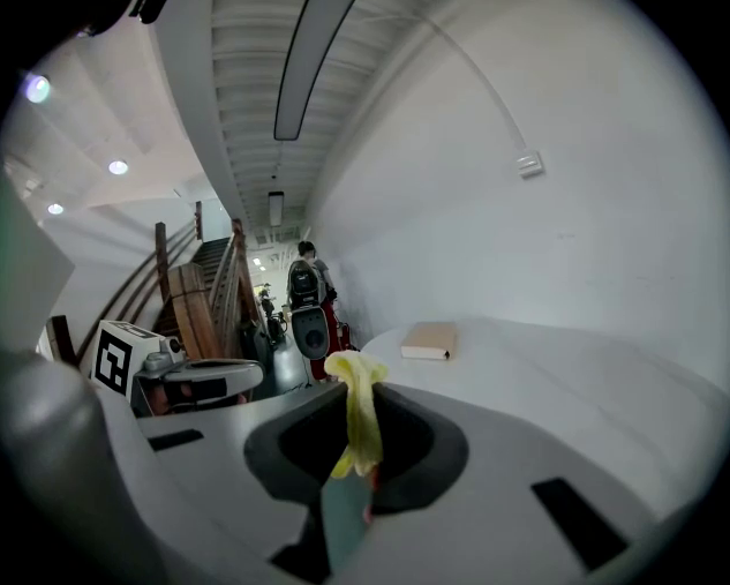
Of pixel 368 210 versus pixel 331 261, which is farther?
pixel 331 261

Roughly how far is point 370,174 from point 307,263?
902 mm

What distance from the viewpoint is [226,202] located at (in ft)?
5.980

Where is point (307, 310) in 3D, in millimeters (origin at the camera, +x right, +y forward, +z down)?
(-502, 1469, 161)

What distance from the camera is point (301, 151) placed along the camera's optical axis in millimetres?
1589

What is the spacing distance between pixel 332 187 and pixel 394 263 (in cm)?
131.9

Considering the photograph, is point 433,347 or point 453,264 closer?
point 433,347

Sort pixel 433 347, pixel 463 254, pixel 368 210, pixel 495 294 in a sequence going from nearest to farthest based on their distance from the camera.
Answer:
pixel 433 347 → pixel 495 294 → pixel 463 254 → pixel 368 210

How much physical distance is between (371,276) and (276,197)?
168.1 cm

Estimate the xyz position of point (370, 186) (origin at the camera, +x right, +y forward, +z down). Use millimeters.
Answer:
(44, 1206, -806)

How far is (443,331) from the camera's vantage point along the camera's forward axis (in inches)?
22.78

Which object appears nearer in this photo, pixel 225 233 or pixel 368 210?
pixel 368 210

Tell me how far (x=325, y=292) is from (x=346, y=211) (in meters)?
0.830

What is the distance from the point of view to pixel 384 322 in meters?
1.489

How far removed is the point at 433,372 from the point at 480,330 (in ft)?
0.987

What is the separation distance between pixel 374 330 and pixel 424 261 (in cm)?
96.4

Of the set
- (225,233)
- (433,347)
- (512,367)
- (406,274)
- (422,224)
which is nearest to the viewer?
(512,367)

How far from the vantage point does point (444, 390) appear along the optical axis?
1.199 feet

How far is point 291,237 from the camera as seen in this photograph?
3749mm

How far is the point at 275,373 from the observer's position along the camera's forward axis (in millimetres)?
2176

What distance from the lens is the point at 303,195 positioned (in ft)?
8.596

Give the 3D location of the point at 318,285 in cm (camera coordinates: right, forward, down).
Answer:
(-41.2, 152.3, -6.2)

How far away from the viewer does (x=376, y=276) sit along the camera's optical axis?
143.9 cm
